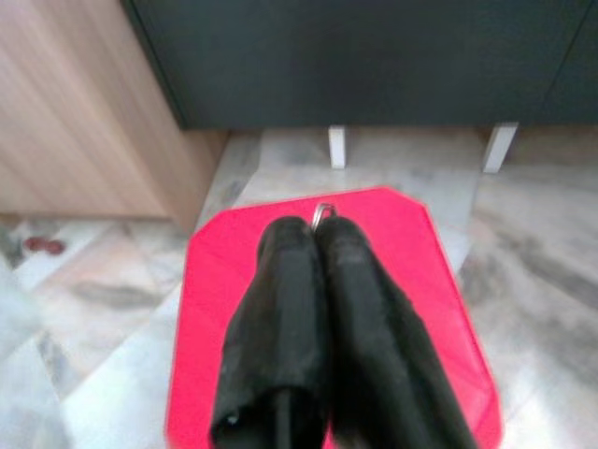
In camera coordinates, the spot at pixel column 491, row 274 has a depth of 82.4 cm.
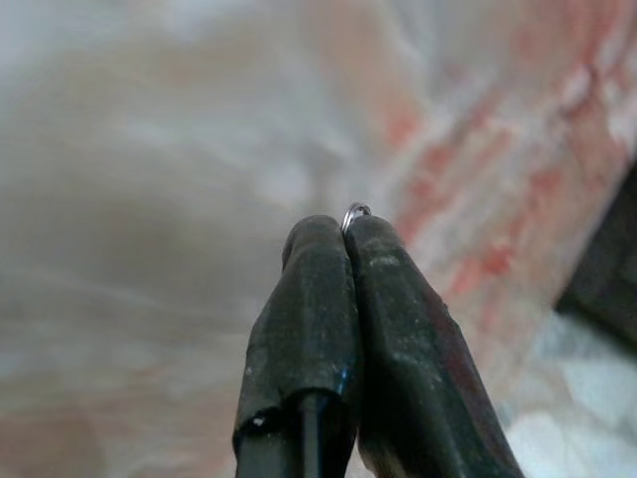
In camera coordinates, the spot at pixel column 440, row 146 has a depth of 19.0 cm.
